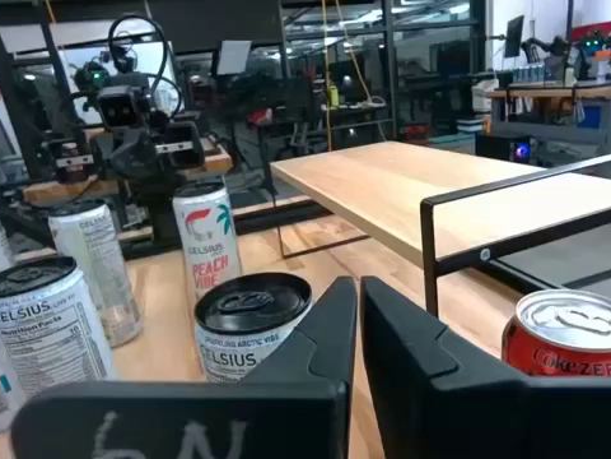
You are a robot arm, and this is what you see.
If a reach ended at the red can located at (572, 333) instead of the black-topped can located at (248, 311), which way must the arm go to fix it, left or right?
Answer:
left
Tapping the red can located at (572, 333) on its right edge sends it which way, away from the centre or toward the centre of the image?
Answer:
toward the centre
